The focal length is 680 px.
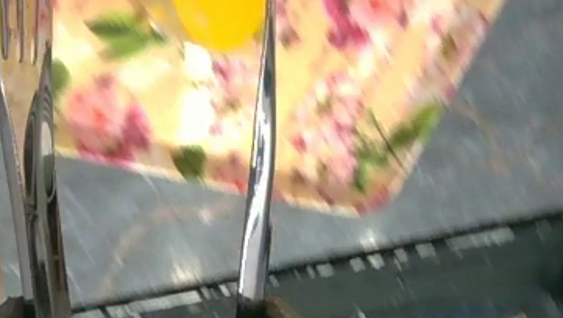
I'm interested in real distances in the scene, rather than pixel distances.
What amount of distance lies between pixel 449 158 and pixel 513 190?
0.192ft

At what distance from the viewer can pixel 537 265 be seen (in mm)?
482

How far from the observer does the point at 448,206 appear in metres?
0.426

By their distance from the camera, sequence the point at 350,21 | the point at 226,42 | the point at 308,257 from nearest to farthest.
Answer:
the point at 226,42 < the point at 350,21 < the point at 308,257

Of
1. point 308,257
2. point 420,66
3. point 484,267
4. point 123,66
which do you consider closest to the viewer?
point 123,66

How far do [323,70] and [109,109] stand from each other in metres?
0.107

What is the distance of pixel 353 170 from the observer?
38.2 centimetres

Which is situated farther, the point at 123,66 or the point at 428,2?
the point at 428,2

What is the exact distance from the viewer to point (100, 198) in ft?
1.082

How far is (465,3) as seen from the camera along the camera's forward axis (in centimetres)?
35.8

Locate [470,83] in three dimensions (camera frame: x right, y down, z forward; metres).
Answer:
(0.097, -0.039, 0.390)

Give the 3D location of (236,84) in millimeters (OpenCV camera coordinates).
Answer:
(-23, -35, 328)

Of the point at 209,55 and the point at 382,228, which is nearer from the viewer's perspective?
the point at 209,55

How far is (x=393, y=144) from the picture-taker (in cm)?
37.9

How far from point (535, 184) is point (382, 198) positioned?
0.119m

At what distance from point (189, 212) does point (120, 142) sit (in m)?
0.063

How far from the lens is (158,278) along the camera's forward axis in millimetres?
366

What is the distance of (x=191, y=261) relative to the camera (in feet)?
1.210

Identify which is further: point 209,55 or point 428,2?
point 428,2

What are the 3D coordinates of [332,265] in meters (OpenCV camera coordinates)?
(0.029, 0.064, 0.412)

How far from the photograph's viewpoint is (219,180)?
1.095 feet

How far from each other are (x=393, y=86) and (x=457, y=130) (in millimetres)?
57

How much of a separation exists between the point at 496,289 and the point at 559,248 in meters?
0.048
